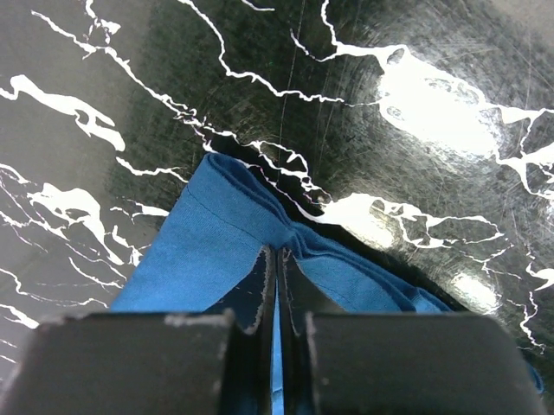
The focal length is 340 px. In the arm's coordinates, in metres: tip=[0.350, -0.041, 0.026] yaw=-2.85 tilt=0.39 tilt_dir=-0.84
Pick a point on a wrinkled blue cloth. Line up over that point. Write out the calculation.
Wrinkled blue cloth: at (209, 242)
Going straight down, the gripper lands at: (280, 243)
Error right in the picture ≈ -0.035 m
Error up in the picture ≈ -0.003 m
Picture right, in the arm's axes = (cos(yaw), sin(yaw)) = (cos(-2.85), sin(-2.85)) = (-0.958, -0.287)
Picture up, in the arm's axes = (-sin(yaw), cos(yaw)) = (0.287, -0.958)
Move = error right × picture right + error up × picture up = -0.035 × (-0.958, -0.287) + (-0.003) × (0.287, -0.958) = (0.033, 0.013) m
Goal = tip + move = (0.350, -0.041) + (0.033, 0.013) = (0.383, -0.028) m
Distance to move = √(0.033² + 0.013²) = 0.035 m
Lined up to begin with (within 0.02 m)? 0.035 ≥ 0.02, so no
